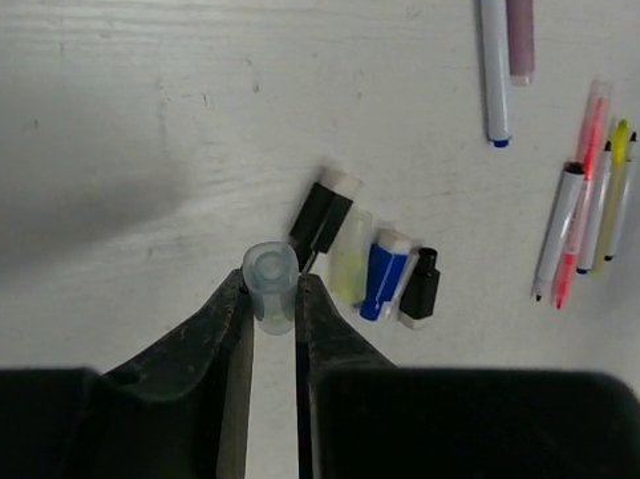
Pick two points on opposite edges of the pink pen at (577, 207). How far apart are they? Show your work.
Actual size ≈ 14.1 cm
Endpoints: (557, 307), (602, 83)
Size in the image = sqrt((602 - 557)^2 + (307 - 83)^2) = 228 px
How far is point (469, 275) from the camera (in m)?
0.28
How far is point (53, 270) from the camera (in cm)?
15.6
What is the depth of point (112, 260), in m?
0.17
